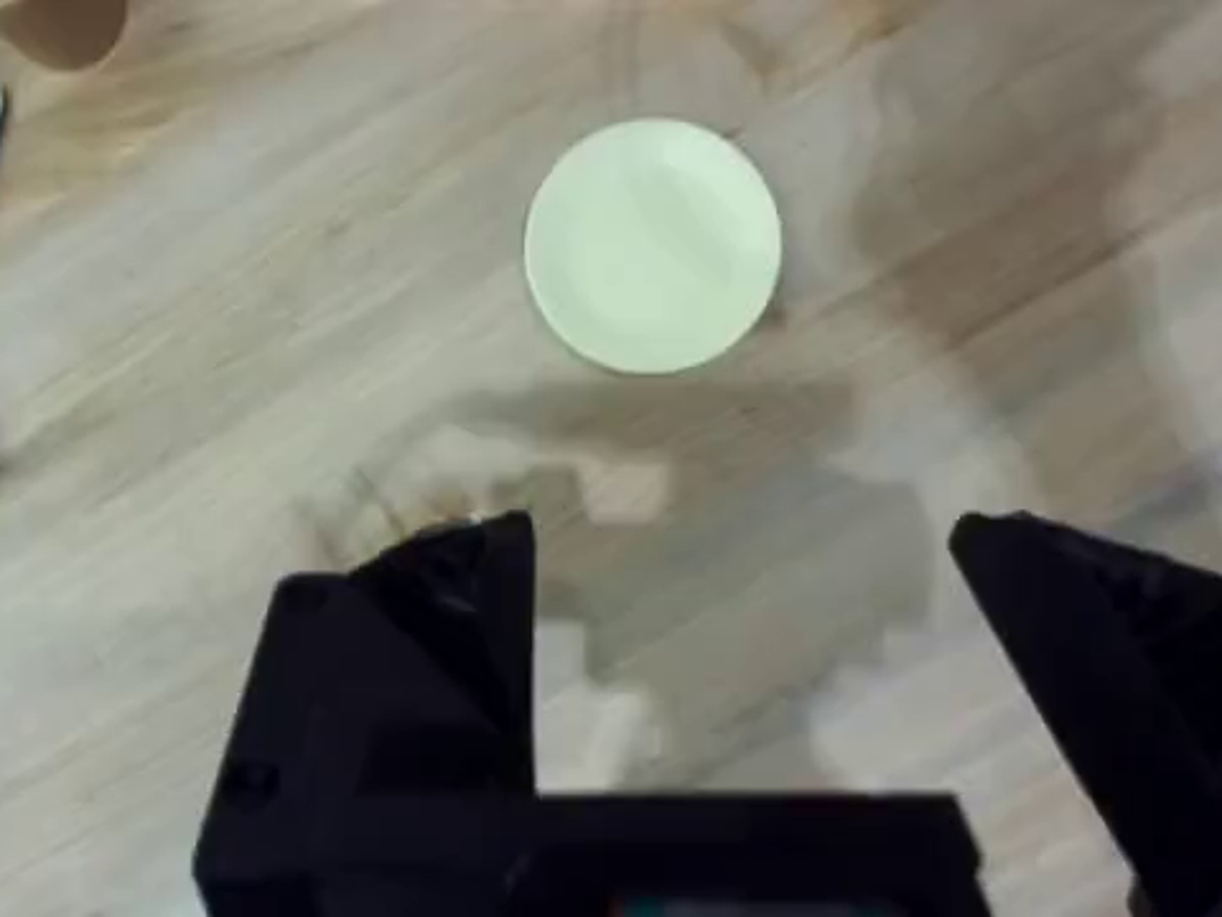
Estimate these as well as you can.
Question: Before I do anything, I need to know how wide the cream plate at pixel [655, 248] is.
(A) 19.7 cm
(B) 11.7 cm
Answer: (B) 11.7 cm

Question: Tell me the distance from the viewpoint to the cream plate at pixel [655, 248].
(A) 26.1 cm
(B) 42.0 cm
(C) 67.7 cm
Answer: (B) 42.0 cm

